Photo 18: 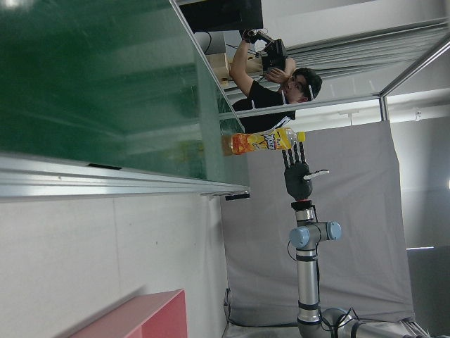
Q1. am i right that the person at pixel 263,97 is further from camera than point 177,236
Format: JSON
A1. {"result": true}

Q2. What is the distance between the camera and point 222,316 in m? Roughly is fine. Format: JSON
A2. {"result_m": 1.5}

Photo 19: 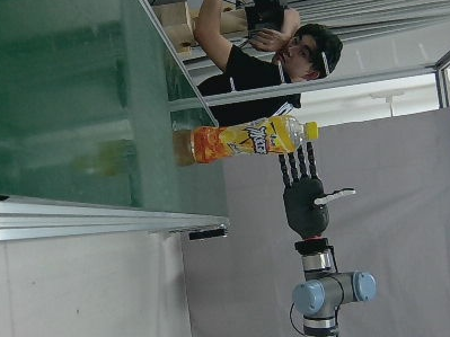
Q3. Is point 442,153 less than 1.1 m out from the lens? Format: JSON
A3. {"result": false}

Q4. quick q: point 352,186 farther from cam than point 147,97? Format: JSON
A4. {"result": true}

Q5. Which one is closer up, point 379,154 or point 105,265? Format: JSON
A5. {"result": "point 105,265"}

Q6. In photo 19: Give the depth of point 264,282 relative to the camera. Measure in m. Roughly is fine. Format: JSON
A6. {"result_m": 1.7}

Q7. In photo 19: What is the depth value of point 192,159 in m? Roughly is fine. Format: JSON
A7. {"result_m": 0.9}

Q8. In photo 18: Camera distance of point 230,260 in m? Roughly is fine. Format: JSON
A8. {"result_m": 1.8}

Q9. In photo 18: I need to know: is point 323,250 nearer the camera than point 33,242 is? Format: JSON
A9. {"result": false}

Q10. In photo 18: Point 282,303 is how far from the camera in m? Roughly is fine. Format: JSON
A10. {"result_m": 1.7}

